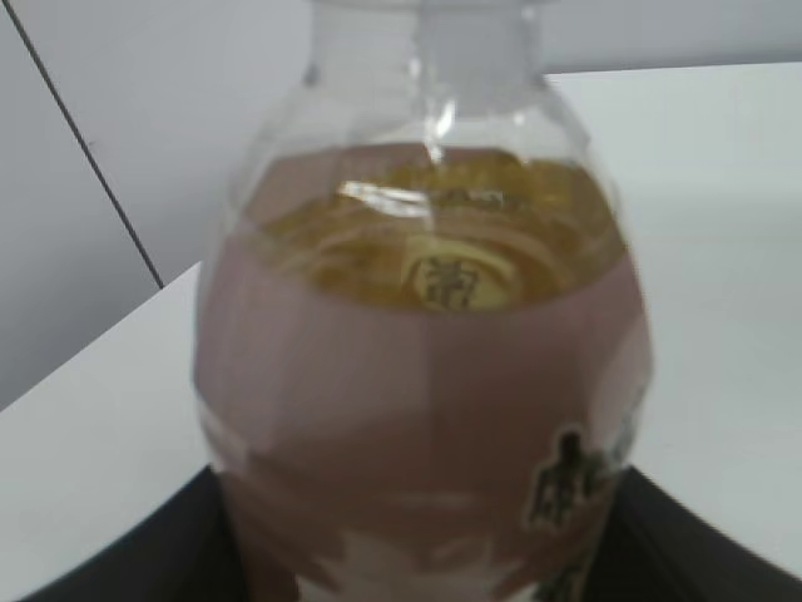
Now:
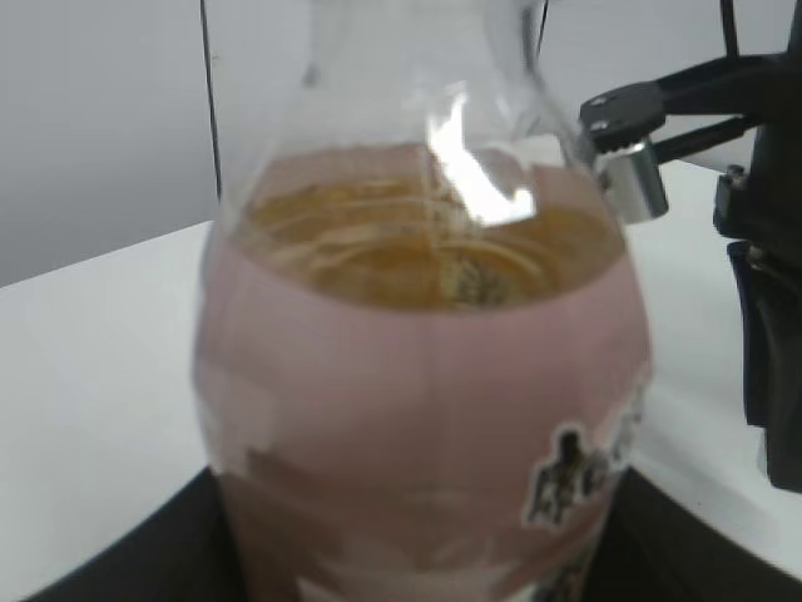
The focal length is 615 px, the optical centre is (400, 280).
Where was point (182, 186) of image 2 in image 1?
[109, 278]
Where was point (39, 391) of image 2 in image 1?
out of view
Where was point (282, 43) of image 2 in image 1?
[154, 103]
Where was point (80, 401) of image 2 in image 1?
[35, 556]
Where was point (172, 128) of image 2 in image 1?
[75, 228]
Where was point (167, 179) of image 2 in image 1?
[91, 278]
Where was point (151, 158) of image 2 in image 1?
[65, 265]
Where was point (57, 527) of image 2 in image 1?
out of view
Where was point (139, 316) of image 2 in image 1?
[80, 441]
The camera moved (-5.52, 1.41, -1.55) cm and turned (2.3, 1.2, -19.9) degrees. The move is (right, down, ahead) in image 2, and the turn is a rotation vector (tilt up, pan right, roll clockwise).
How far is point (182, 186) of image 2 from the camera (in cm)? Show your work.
Same point in image 1: (109, 278)
Lens distortion: small
With the camera's turn undone = (109, 278) rotated by (-2.3, -1.2, 19.9) degrees = (108, 200)
Shift in x = 108 - 182 = -74 px
Pixels from centre = 108 - 400 = -292 px
Depth = (focal length * move right - pixels from centre * move ahead) / shift = (615 * (-5.52) - (-292) * (-1.55)) / (-74) = (-3394.8 - 452.6) / (-74) = -3847.4 / (-74) = 52.0 cm
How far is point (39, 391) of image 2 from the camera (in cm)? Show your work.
Same point in image 1: out of view, so can't triangulate
Estimated depth ≈ 28.3 cm
